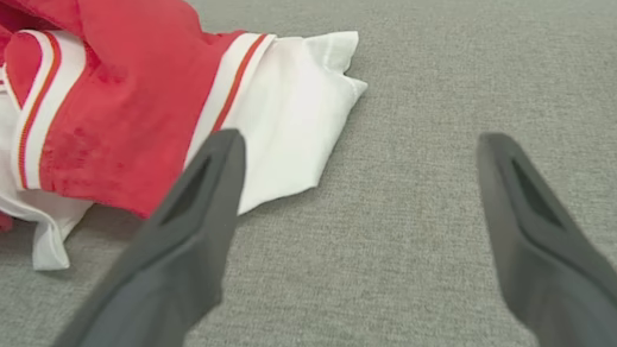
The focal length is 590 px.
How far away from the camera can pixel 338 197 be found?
0.259m

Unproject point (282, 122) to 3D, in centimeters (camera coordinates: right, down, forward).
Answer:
(-1.2, -2.4, 27.6)

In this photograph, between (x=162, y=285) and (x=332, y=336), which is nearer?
(x=162, y=285)

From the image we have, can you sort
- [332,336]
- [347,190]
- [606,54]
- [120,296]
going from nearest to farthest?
[120,296]
[332,336]
[347,190]
[606,54]

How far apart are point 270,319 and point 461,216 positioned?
8.8 cm

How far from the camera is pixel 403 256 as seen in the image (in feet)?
0.767

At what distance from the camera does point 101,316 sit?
0.074 m

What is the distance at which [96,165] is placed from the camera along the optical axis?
0.776ft

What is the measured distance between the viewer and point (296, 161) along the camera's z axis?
26.3cm

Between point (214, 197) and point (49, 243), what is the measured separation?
0.173 m

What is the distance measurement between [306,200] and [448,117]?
0.090 meters

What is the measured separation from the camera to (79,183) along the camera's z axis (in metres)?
0.237

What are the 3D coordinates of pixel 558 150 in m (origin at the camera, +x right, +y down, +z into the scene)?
(0.118, -0.011, 0.270)

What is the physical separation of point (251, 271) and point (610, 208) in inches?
5.89

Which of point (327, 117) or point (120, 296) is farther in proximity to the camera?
point (327, 117)

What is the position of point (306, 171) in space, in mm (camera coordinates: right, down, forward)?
(-1, -1, 258)

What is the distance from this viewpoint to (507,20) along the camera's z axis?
15.33 inches

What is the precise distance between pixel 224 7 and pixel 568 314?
398mm

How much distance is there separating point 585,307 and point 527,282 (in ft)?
0.036

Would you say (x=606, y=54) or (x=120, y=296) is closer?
(x=120, y=296)

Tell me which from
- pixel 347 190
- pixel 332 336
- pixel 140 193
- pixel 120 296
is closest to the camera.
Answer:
pixel 120 296

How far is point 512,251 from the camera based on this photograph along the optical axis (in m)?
0.085

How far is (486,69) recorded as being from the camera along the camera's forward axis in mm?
328
